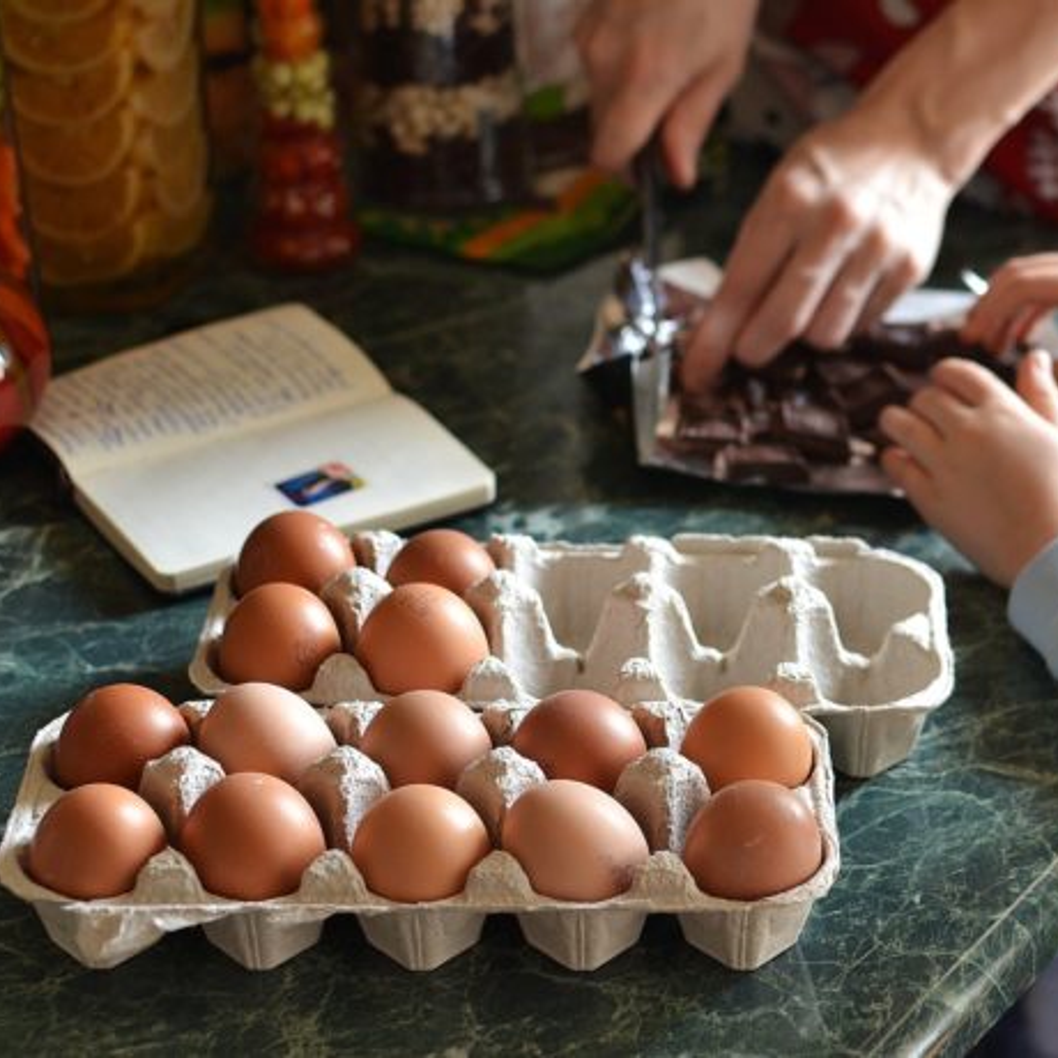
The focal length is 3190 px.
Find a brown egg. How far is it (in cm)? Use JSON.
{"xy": [573, 840], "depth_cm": 98.2}
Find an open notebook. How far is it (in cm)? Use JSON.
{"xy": [249, 442], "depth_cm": 127.2}
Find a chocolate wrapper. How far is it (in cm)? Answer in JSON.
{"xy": [785, 394], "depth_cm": 128.3}
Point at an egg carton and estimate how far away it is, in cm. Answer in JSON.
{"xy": [451, 916], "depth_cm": 99.2}
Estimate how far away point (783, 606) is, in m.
1.096
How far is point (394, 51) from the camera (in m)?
1.417
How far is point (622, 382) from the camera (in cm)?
129.7
